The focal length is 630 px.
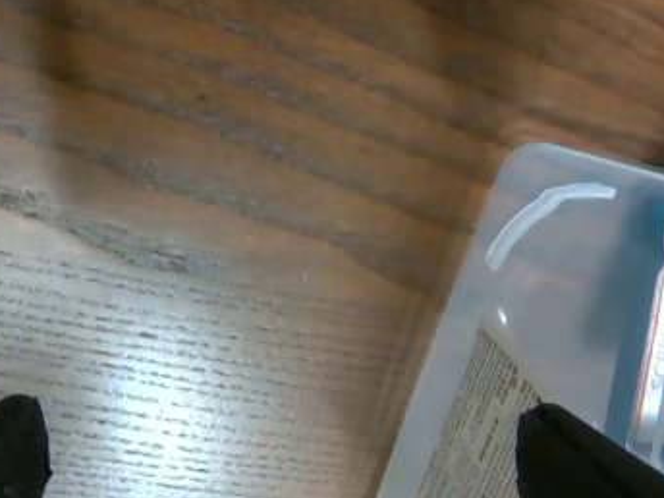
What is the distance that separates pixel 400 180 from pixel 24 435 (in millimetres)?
102

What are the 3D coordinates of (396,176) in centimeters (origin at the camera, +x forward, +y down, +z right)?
(15.6, -1.8, 1.6)

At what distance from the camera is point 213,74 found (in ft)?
0.446

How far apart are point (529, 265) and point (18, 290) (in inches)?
5.17

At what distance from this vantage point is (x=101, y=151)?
0.446 feet

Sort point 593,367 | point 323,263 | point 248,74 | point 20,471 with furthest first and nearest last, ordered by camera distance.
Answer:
point 593,367, point 323,263, point 248,74, point 20,471

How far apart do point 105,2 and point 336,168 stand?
0.064 meters

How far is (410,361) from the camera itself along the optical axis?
179 mm

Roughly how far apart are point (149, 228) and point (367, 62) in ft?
0.210

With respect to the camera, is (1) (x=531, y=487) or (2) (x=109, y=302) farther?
(2) (x=109, y=302)

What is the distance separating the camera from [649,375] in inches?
7.88

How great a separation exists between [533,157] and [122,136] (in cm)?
10.2

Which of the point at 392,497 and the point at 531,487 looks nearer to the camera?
the point at 531,487

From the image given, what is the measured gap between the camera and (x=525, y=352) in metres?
0.187

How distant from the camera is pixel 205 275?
0.154 meters

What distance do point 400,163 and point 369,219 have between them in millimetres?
16

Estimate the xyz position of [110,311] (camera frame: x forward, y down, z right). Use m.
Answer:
(0.152, 0.015, -0.054)

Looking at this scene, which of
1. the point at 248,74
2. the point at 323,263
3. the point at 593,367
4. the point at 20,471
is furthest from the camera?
the point at 593,367

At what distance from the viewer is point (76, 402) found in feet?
0.521

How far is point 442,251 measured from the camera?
168 mm

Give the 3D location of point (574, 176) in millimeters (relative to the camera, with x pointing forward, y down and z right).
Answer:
(167, -19, 63)

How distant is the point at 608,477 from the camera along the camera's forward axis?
74 mm

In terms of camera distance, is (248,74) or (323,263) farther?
(323,263)
